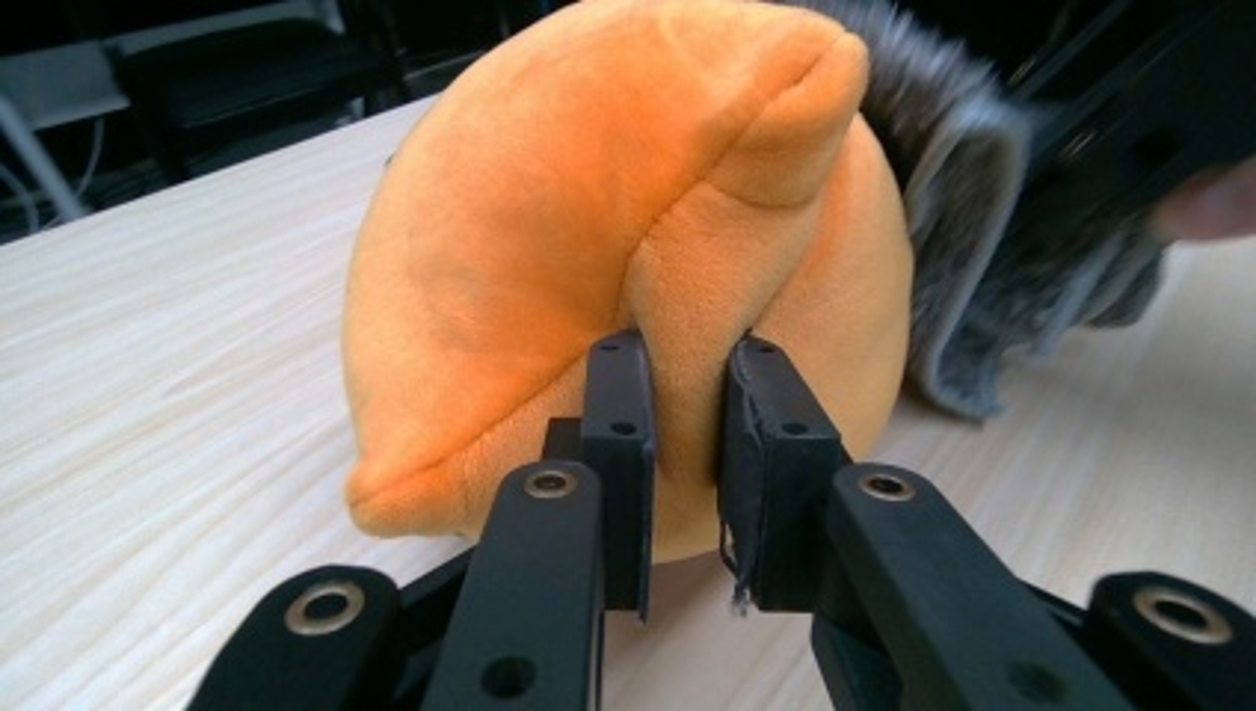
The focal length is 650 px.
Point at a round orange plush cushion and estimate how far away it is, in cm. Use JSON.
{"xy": [623, 253], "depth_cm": 9.9}
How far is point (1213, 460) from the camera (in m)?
0.184
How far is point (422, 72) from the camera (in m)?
2.067
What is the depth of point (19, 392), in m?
0.220
